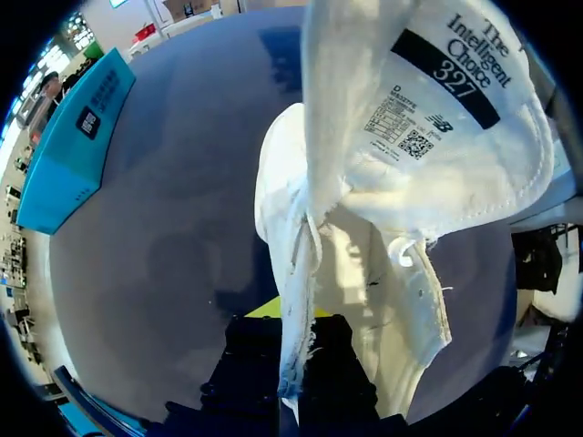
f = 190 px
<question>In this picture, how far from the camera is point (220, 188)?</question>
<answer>The distance between the lens and point (220, 188) is 18.6 cm.</answer>
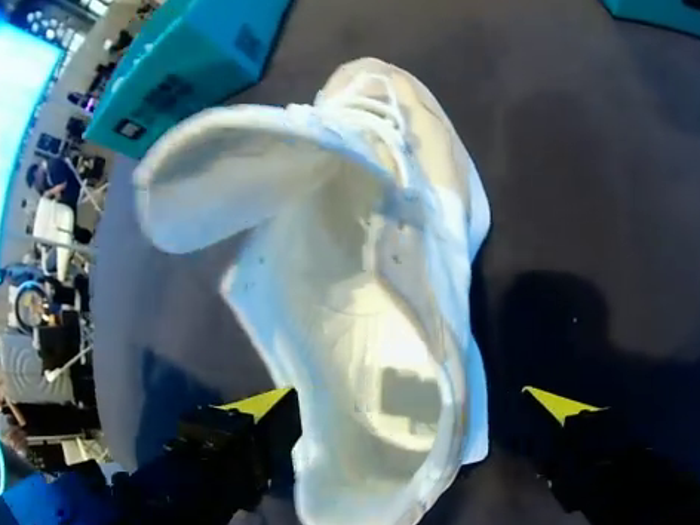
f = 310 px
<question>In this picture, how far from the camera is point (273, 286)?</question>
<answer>The distance between the lens and point (273, 286) is 13.9 cm.</answer>
